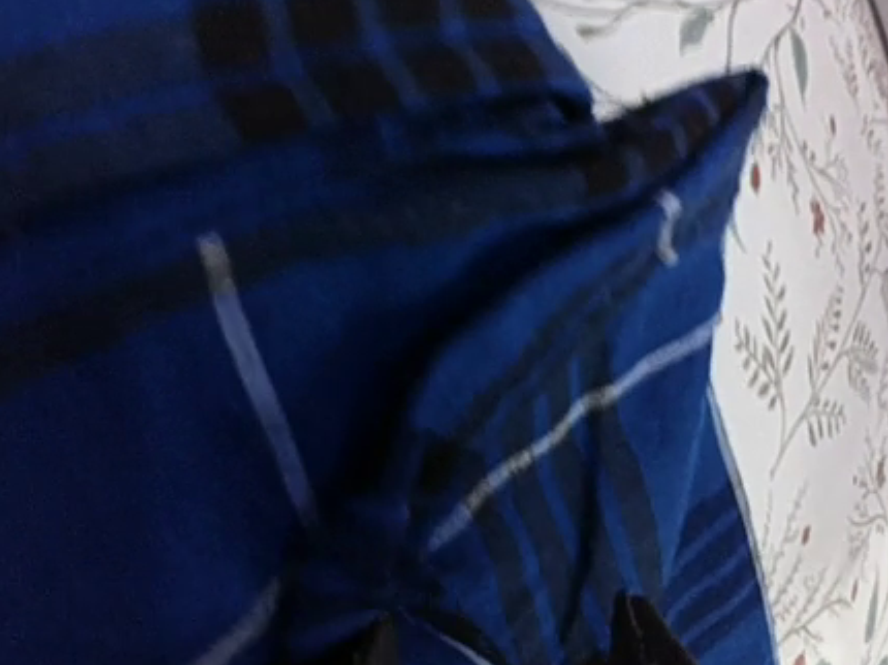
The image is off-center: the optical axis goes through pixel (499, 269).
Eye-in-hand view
How far is the plaid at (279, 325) from the fingertips along the camera's axes (x right, y up, z backward)? Express x, y, z in inches as the signed offset from the fingertips to it. -> [-1.1, 1.8, 0.3]
